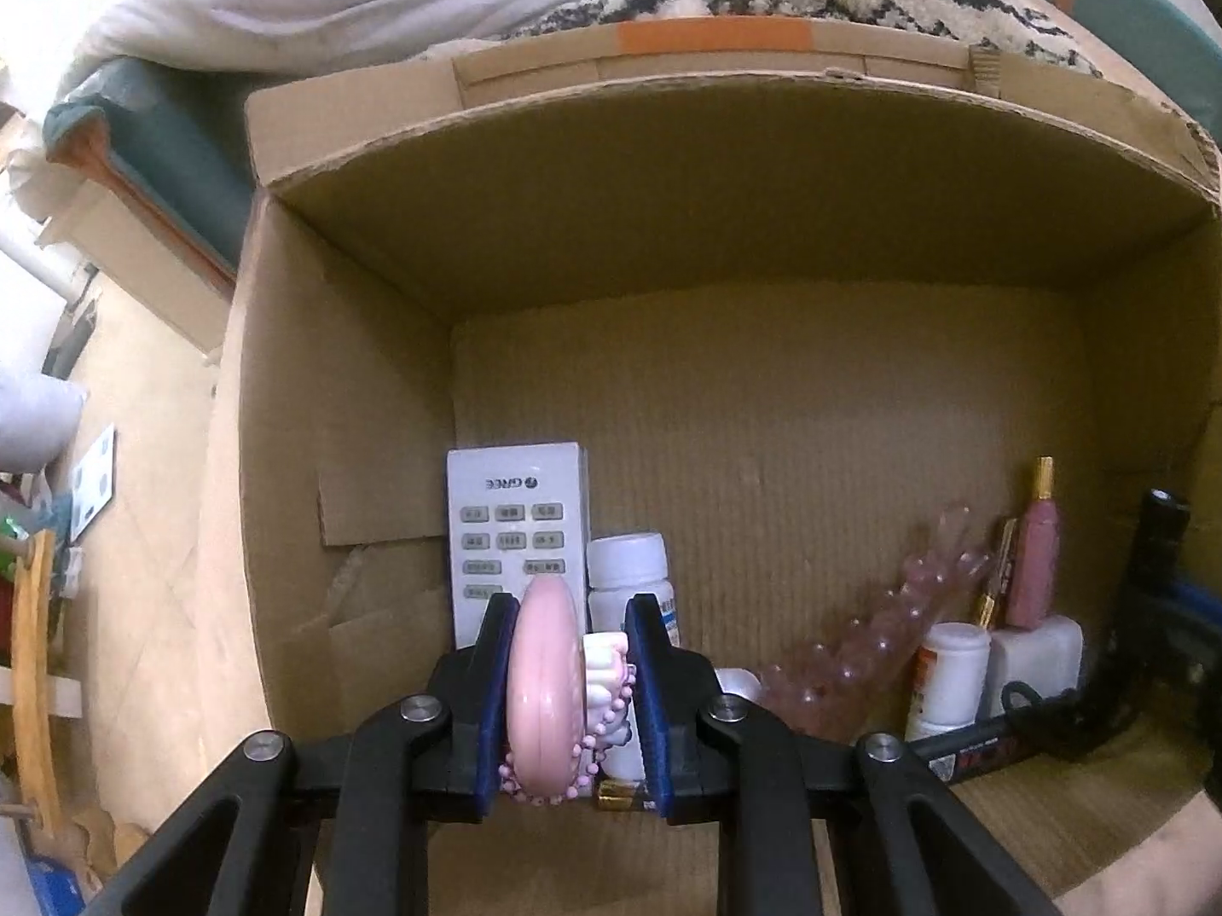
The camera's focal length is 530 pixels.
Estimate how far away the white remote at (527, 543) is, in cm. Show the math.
Actual span ≈ 4.5 cm
Edge pixels: (450, 547), (587, 541)
Apparent span = sqrt((587 - 450)^2 + (547 - 541)^2) = 137 px
Distance = focal length * actual span / apparent span = 530 * 4.5 / 137 = 17.4 cm
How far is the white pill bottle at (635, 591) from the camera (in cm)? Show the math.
Actual span ≈ 2.6 cm
Edge pixels: (588, 597), (672, 588)
Apparent span = sqrt((672 - 588)^2 + (597 - 588)^2) = 84 px
Distance = focal length * actual span / apparent span = 530 * 2.6 / 84 = 16.4 cm
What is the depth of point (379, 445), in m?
0.139
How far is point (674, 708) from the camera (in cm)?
8.2
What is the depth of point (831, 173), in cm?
10.1
